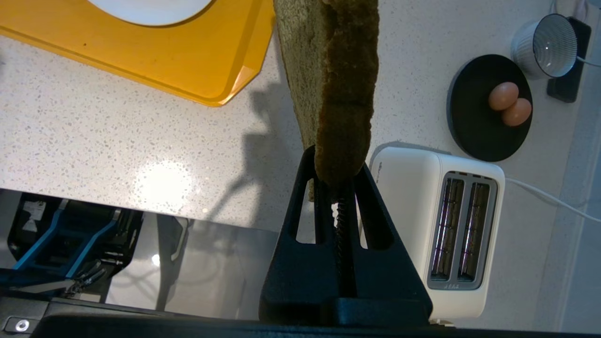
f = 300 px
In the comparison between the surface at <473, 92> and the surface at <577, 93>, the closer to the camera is the surface at <473, 92>.
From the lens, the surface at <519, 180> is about 622 mm away.
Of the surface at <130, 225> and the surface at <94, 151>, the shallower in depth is the surface at <94, 151>.
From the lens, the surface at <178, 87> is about 421 mm away.
